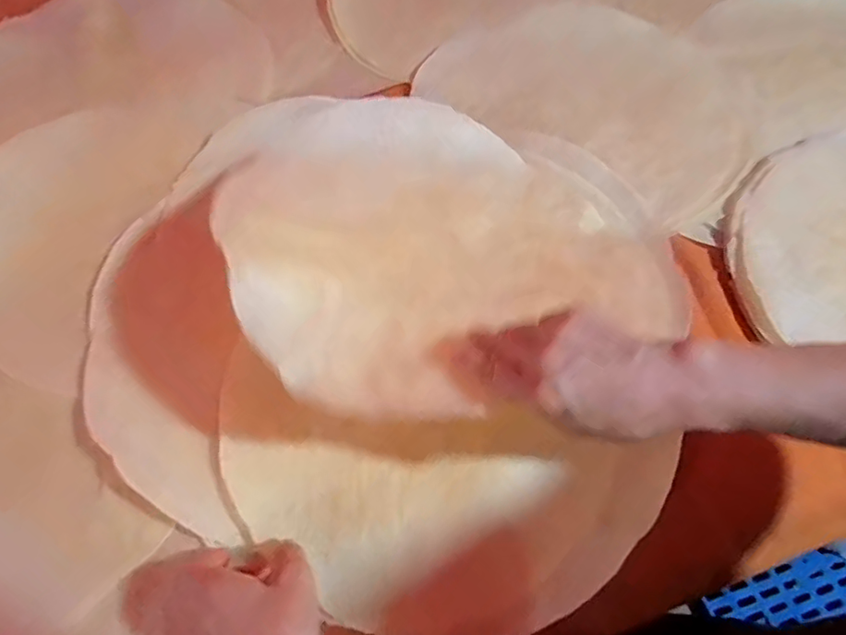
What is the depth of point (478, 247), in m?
0.436
